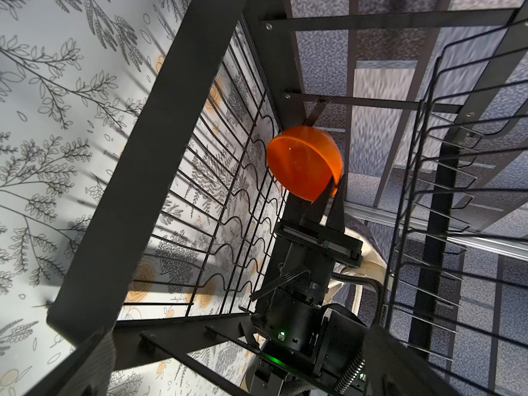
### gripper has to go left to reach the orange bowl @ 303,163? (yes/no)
no

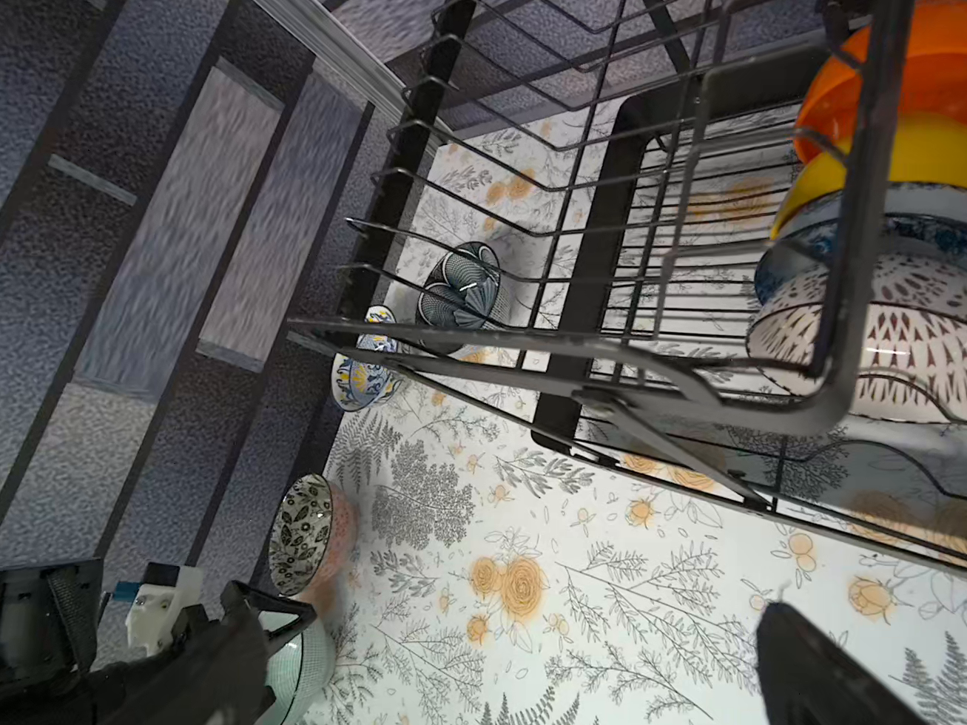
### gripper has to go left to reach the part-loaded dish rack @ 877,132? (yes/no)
no

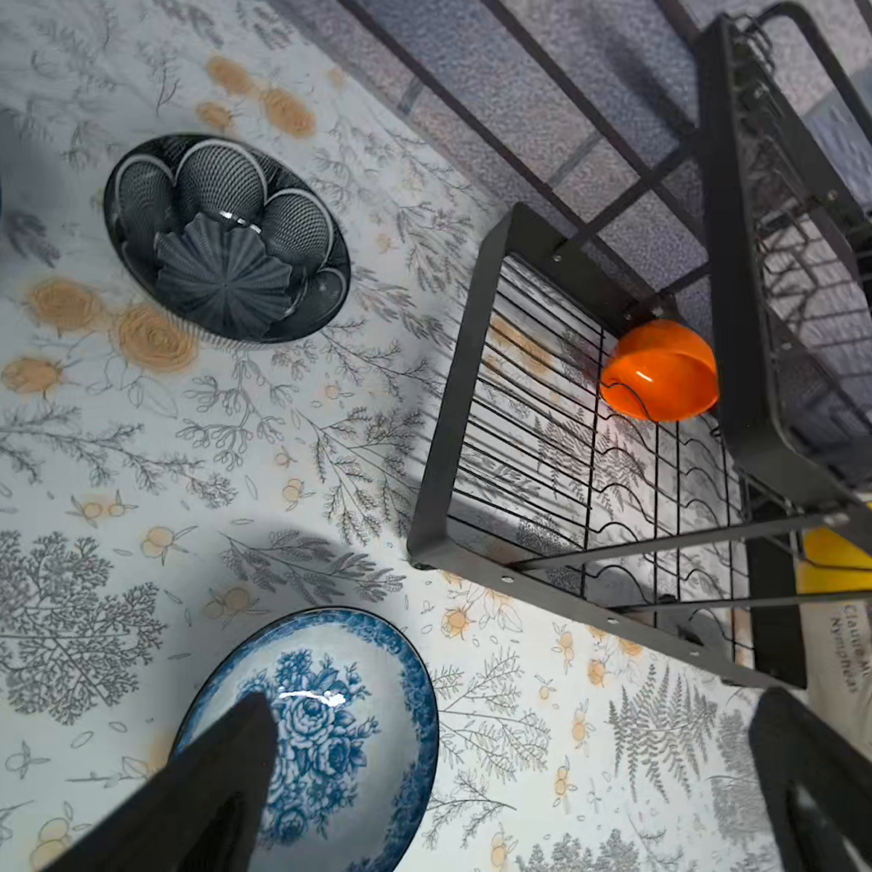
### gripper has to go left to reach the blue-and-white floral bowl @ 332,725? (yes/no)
yes

